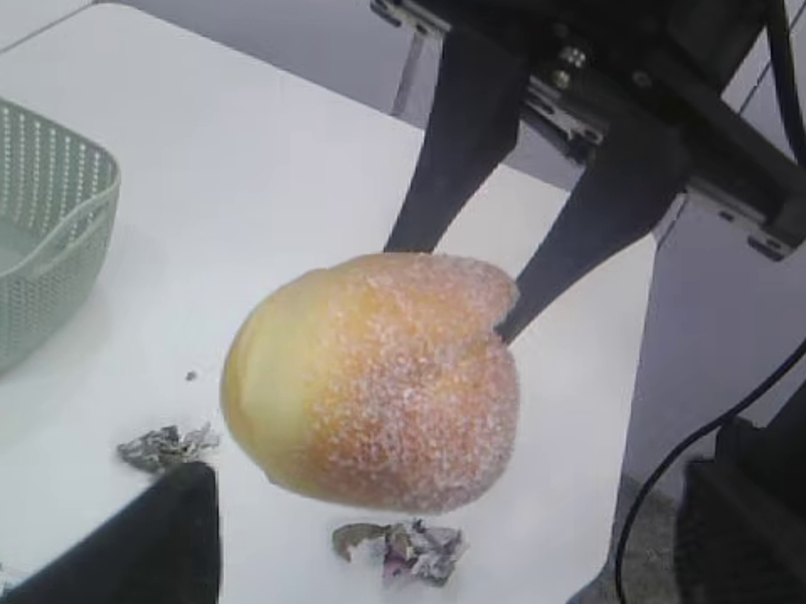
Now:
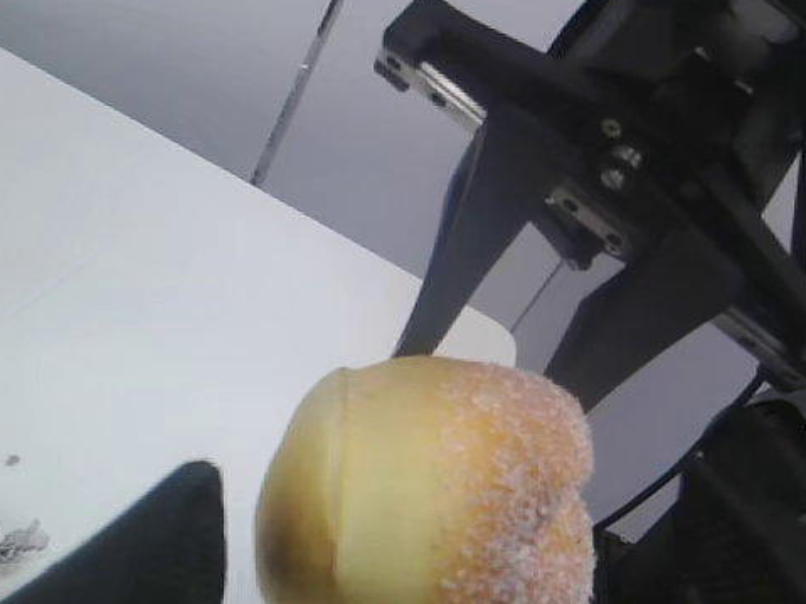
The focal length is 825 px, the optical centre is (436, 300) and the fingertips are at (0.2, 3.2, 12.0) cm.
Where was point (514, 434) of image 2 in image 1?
[393, 303]
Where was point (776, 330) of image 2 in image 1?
[757, 202]
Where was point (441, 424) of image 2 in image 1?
[330, 298]
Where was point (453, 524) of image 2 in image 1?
[323, 367]
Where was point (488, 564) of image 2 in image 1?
[354, 396]
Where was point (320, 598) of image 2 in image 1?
[244, 426]
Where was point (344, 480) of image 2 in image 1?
[252, 343]
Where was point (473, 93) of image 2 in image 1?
[447, 19]
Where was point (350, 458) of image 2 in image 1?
[261, 327]
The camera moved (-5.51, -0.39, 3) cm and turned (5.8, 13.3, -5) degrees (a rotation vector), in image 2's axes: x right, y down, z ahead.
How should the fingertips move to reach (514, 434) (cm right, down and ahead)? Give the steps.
In image 1: (393, 303)
Lens distortion: small
Corrected for the turn = (393, 303) rotated by (-5.8, -13.3, 5) degrees = (190, 376)
Shift in x = 190 - 514 = -324 px
Pixels from centre = 190 - 436 = -246 px
Depth = (focal length * move right - pixels from centre * move ahead) / shift = (825 * (-5.51) - (-246) * 3) / (-324) = (-4545.75 - (-738)) / (-324) = -3807.75 / (-324) = 11.8 cm
Right of the camera = (x - centre x) * depth / focal length = (514 - 436) * 11.8 / 825 = 1.1 cm
Down from the camera = (y - centre y) * depth / focal length = (434 - 300) * 11.8 / 825 = 1.9 cm
Offset = (right, down, depth) - fingertips = (1.1, 1.9, 11.8) - (0.2, 3.2, 12.0) = (0.9, -1.3, -0.2) cm
Would closing now pinch that exact spot? maybe
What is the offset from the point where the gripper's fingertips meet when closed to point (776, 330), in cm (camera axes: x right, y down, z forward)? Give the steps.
In image 1: (757, 202)
Lens distortion: small
Corrected for the turn = (757, 202) rotated by (-5.8, -13.3, 5) degrees = (554, 308)
Shift in x = 554 - 776 = -222 px
Pixels from centre = 554 - 436 = 118 px
Depth = (focal length * move right - pixels from centre * move ahead) / shift = (825 * (-5.51) - 118 * 3) / (-222) = (-4545.75 - 354) / (-222) = -4899.75 / (-222) = 22.1 cm
Right of the camera = (x - centre x) * depth / focal length = (776 - 436) * 22.1 / 825 = 9.1 cm
Down from the camera = (y - centre y) * depth / focal length = (330 - 300) * 22.1 / 825 = 0.8 cm
Offset = (right, down, depth) - fingertips = (9.1, 0.8, 22.1) - (0.2, 3.2, 12.0) = (8.9, -2.4, 10.1) cm
Would closing now pinch that exact spot? no
